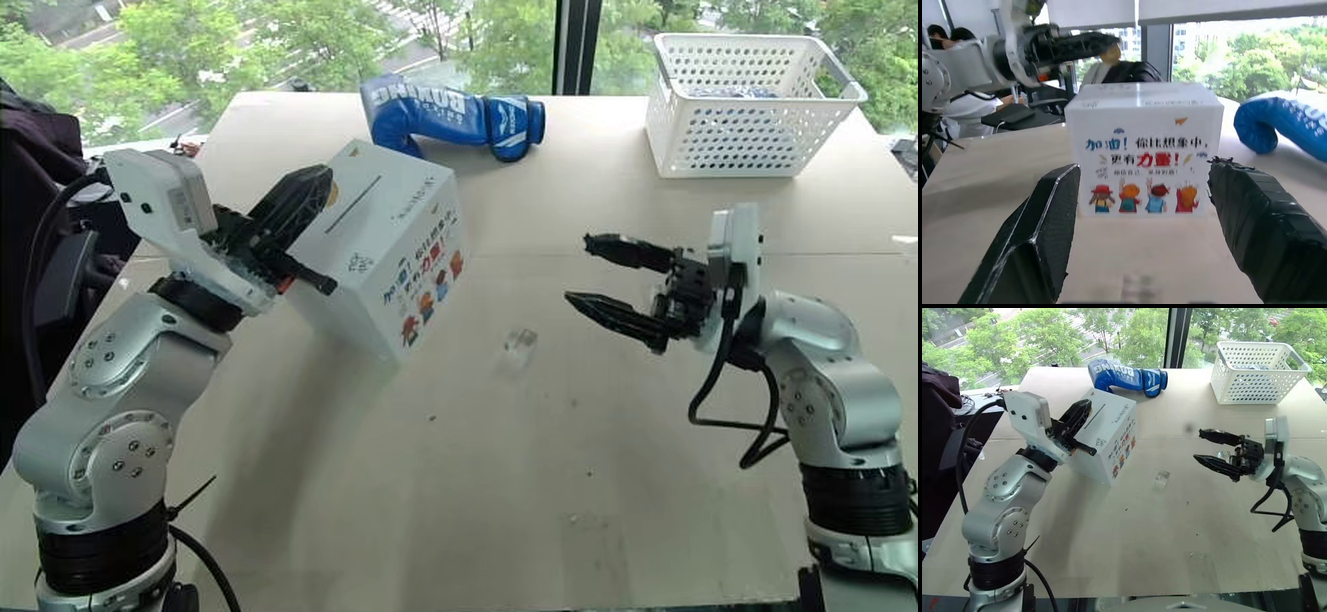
Which one is less deep in the scene, the spot at (x=1083, y=202) or the spot at (x=1129, y=256)? Answer in a sentence.
Of the spot at (x=1083, y=202) and the spot at (x=1129, y=256), the camera is closer to the spot at (x=1129, y=256).
Which is the more faraway one, the spot at (x=1183, y=159) or the spot at (x=937, y=206)? Answer in a sentence.
Of the spot at (x=1183, y=159) and the spot at (x=937, y=206), the more remote from the camera is the spot at (x=937, y=206).
Depth comparison between the white cardboard cube at (x=1144, y=152) and the spot at (x=1313, y=179): which is farther? Answer in a sentence.
Between the white cardboard cube at (x=1144, y=152) and the spot at (x=1313, y=179), the greater distance from the camera belongs to the spot at (x=1313, y=179).
How far is the spot at (x=1233, y=171) from where the picture was taken in inches? Answer in a sentence.
Looking through the camera, the spot at (x=1233, y=171) is about 3.3 inches away.
What's the camera depth reading for the spot at (x=1129, y=142) in inches? Answer in a sentence.
The photo places the spot at (x=1129, y=142) at a depth of 10.5 inches.
